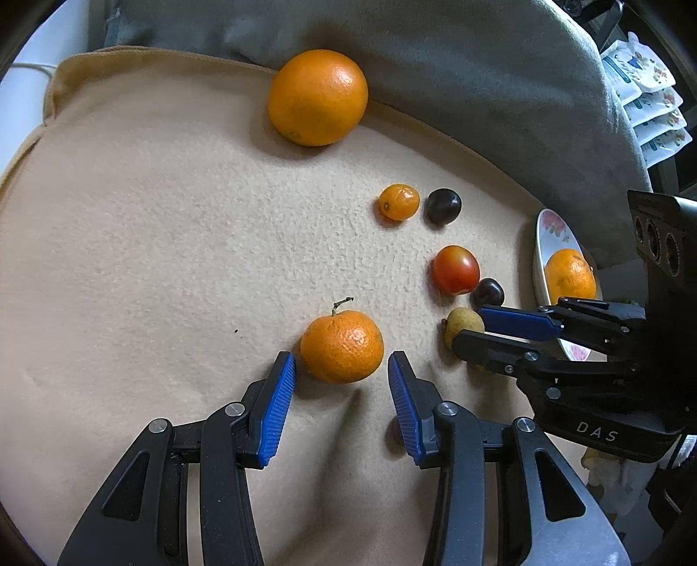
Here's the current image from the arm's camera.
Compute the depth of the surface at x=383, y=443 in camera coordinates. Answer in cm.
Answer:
13.1 centimeters
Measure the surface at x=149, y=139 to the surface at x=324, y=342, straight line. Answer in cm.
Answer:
16.6 centimeters
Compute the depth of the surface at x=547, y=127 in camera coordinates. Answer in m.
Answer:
0.149 meters
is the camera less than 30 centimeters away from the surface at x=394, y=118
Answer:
yes
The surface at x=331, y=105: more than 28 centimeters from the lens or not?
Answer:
no
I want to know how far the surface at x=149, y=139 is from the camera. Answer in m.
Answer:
0.118 meters
